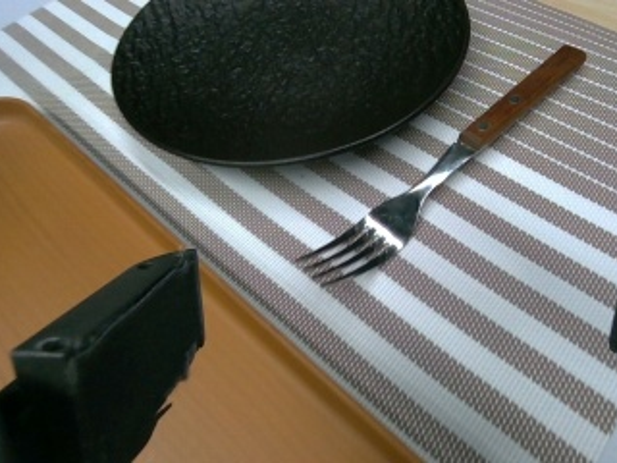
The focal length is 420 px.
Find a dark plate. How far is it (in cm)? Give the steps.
Pixel: (257, 81)
Endpoints: (112, 82), (450, 82)
Apparent size = 450 - 112 = 338 px
Real size ≈ 18.6 cm
Depth = focal length · real size / apparent size = 420 · 18.6 / 338 = 23.1 cm
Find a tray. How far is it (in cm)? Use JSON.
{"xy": [56, 230], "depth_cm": 20.9}
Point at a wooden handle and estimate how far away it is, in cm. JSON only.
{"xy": [567, 60], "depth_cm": 23.6}
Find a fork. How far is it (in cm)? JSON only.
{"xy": [365, 245], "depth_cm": 19.4}
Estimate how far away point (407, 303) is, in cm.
18.0
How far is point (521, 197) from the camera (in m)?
0.20
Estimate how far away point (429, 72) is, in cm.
22.4
